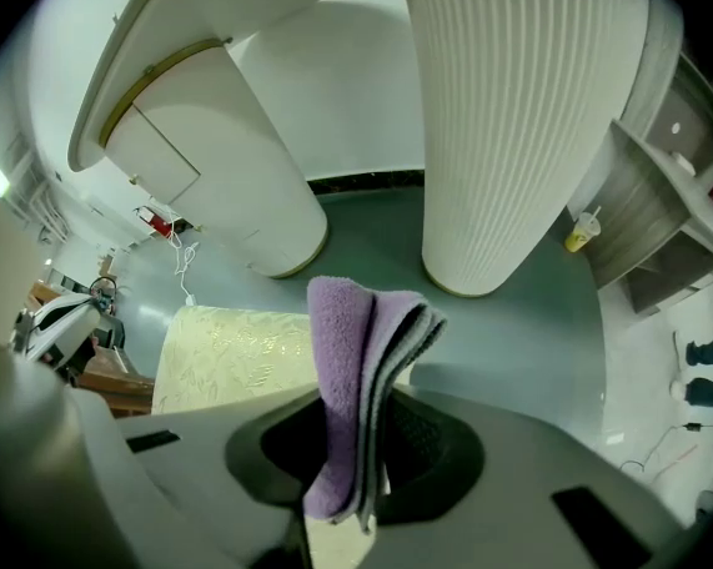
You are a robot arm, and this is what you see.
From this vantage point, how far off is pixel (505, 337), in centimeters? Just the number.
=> 44.9
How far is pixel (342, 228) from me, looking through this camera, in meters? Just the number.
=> 0.782
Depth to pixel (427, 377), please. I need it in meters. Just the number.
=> 0.469
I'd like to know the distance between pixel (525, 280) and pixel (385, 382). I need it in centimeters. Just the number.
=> 67.0
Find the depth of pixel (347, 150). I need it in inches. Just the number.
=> 26.5
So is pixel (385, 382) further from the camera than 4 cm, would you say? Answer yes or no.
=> Yes.
